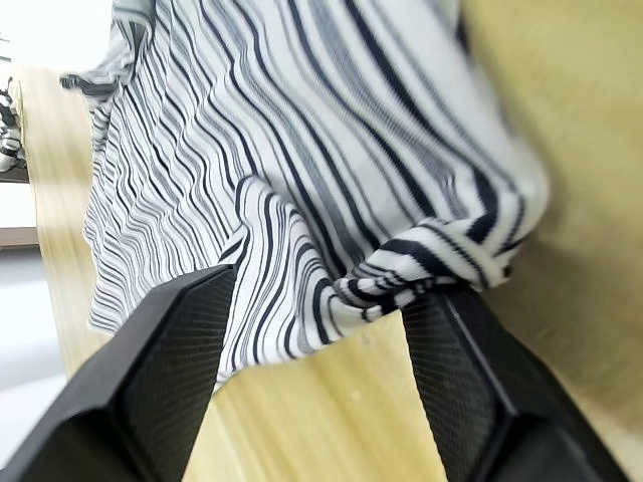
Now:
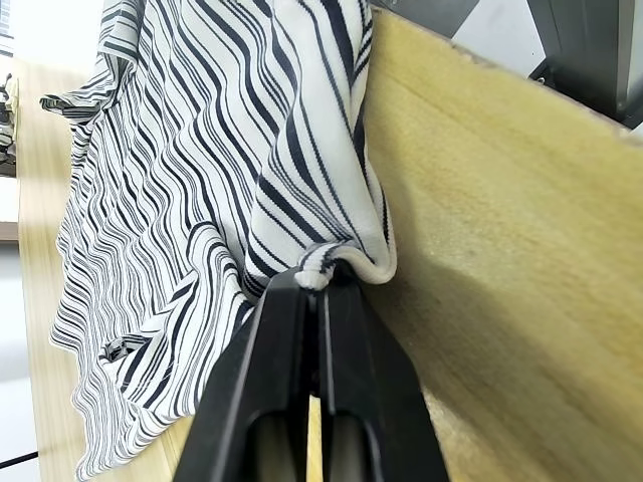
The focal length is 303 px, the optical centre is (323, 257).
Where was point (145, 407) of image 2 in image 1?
hidden
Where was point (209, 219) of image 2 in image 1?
[252, 173]
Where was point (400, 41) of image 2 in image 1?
out of view
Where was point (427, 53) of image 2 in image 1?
out of view
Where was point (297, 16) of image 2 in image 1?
out of view
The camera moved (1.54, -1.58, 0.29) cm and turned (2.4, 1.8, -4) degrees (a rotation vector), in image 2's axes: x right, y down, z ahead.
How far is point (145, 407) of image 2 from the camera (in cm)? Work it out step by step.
In image 1: hidden, so can't triangulate
Estimated depth ~ 15.8 cm
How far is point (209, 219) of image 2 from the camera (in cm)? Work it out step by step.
In image 1: (252, 173)
Lens distortion: small
With the camera's turn undone = (252, 173) rotated by (-2.4, -1.8, 4) degrees = (248, 181)
Shift in x = 248 - 209 = 39 px
Pixels from centre = 248 - 323 = -75 px
Depth = (focal length * move right - pixels from centre * move ahead) / shift = (303 * 1.54 - (-75) * 0.29) / 39 = (466.62 - (-21.75)) / 39 = 488.37 / 39 = 12.5 cm
